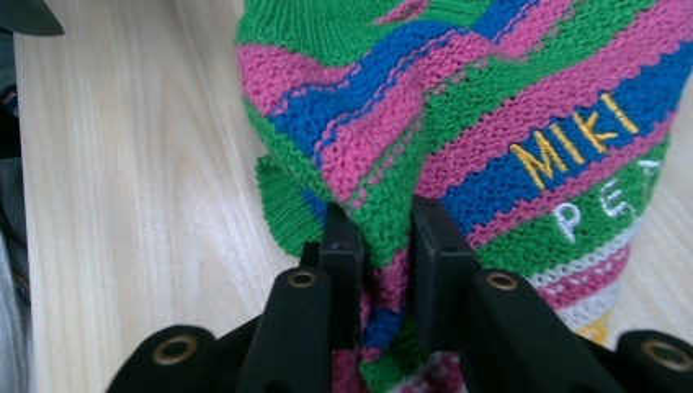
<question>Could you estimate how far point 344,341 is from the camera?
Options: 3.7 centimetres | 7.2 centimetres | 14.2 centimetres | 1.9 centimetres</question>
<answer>7.2 centimetres</answer>
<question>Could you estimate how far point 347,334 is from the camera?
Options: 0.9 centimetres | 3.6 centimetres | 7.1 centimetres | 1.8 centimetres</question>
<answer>7.1 centimetres</answer>
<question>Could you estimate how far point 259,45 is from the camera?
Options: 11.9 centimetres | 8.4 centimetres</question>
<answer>8.4 centimetres</answer>
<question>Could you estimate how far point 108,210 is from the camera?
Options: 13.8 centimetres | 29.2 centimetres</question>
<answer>13.8 centimetres</answer>
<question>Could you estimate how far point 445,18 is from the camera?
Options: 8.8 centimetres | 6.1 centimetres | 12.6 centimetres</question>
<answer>12.6 centimetres</answer>
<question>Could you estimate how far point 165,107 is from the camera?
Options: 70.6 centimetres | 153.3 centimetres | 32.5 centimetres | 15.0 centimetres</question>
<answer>15.0 centimetres</answer>
